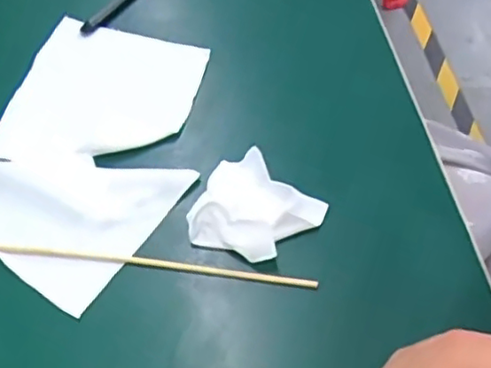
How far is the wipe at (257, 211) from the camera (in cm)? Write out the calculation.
Edges: (222, 160), (308, 230)
Actual size: about 5.0 cm
Size in pixels = sqrt((308 - 222)^2 + (230 - 160)^2) = 111 px
Focal length: about 630 px
Distance = focal length * actual size / size in pixels = 630 * 5.0 / 111 = 28.4 cm
